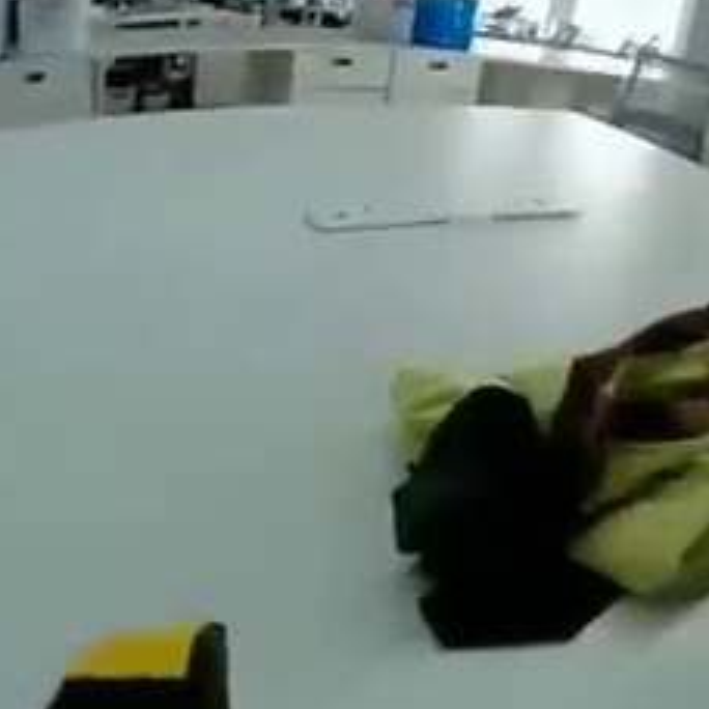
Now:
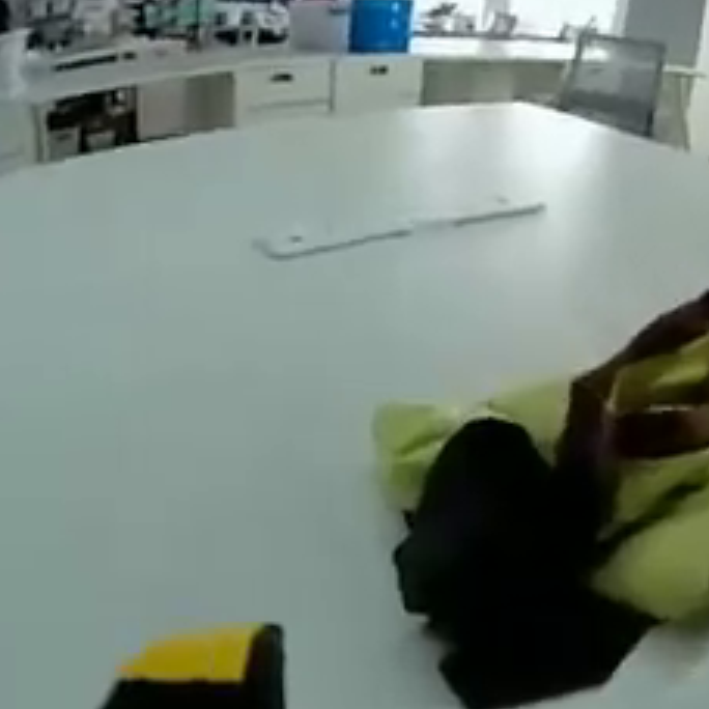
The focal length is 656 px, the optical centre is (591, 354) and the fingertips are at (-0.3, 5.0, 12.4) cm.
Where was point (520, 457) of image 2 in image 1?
[518, 426]
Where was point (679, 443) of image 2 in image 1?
[668, 432]
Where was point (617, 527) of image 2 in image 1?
[600, 501]
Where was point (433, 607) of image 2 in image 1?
[424, 550]
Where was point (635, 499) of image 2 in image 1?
[621, 477]
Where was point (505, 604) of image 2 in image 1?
[489, 558]
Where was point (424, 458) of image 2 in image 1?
[432, 417]
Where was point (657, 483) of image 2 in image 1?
[643, 466]
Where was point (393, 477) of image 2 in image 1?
[402, 433]
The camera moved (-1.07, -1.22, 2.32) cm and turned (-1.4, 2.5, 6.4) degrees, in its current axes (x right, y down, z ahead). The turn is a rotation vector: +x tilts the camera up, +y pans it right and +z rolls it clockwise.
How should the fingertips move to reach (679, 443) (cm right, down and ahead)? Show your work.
In image 1: (668, 432)
Lens distortion: small
With the camera's turn undone = (668, 432) rotated by (1.4, -2.5, -6.4) degrees = (646, 408)
Parallax in y = 408 - 443 = -35 px
Pixels from centre = 408 - 354 = 54 px
Depth = (focal length * move down - pixels from centre * move ahead) / parallax = (656 * (-1.22) - 54 * 2.32) / (-35) = (-800.32 - 125.28) / (-35) = -925.6 / (-35) = 26.4 cm
Right of the camera = (x - centre x) * depth / focal length = (679 - 591) * 26.4 / 656 = 3.5 cm
Down from the camera = (y - centre y) * depth / focal length = (443 - 354) * 26.4 / 656 = 3.6 cm
From the fingertips = (right, down, depth) - fingertips = (3.5, 3.6, 26.4) - (-0.3, 5.0, 12.4) = (3.8, -1.4, 14.0) cm
Between the fingers? no
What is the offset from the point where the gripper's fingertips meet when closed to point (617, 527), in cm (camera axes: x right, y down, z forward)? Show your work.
In image 1: (600, 501)
Lens distortion: small
With the camera's turn undone = (600, 501) rotated by (1.4, -2.5, -6.4) degrees = (587, 484)
Parallax in y = 484 - 527 = -43 px
Pixels from centre = 484 - 354 = 130 px
Depth = (focal length * move down - pixels from centre * move ahead) / parallax = (656 * (-1.22) - 130 * 2.32) / (-43) = (-800.32 - 301.6) / (-43) = -1101.92 / (-43) = 25.6 cm
Right of the camera = (x - centre x) * depth / focal length = (617 - 591) * 25.6 / 656 = 1.0 cm
Down from the camera = (y - centre y) * depth / focal length = (527 - 354) * 25.6 / 656 = 6.8 cm
From the fingertips = (right, down, depth) - fingertips = (1.0, 6.8, 25.6) - (-0.3, 5.0, 12.4) = (1.3, 1.8, 13.2) cm
Between the fingers? no
